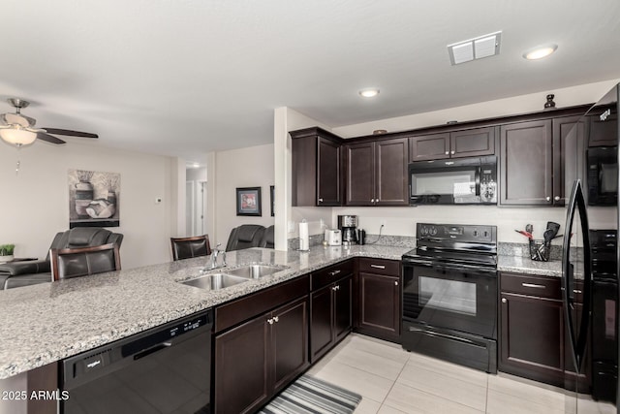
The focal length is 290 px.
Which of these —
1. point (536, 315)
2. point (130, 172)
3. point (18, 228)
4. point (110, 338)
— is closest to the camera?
point (110, 338)

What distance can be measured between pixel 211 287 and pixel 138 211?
4583mm

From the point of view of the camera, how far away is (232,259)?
2650 millimetres

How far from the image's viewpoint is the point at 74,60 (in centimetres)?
212

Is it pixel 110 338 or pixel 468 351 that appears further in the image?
pixel 468 351

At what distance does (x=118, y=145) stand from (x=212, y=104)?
316 centimetres

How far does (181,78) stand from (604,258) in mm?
2898

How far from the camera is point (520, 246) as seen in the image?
9.05 ft

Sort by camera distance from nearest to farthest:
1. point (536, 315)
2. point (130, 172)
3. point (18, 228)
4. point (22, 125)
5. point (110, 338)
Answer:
point (110, 338) → point (536, 315) → point (22, 125) → point (18, 228) → point (130, 172)

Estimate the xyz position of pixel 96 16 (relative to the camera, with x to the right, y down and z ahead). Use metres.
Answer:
(-1.21, -1.08, 1.62)

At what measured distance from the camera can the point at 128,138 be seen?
15.0 ft

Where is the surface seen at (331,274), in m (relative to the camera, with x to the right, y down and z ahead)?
(0.20, 0.63, 2.64)

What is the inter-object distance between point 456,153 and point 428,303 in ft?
4.83

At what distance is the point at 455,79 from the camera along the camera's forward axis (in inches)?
96.7

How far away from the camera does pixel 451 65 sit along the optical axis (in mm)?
2201

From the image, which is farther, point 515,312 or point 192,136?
point 192,136

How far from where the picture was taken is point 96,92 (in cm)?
271

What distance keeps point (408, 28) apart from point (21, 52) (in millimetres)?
2606

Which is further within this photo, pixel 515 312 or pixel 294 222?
pixel 294 222

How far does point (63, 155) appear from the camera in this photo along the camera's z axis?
476cm

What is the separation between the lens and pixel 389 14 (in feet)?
5.29

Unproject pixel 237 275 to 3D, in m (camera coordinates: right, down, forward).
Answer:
(-0.58, 0.55, 2.31)

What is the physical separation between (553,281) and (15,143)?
483cm
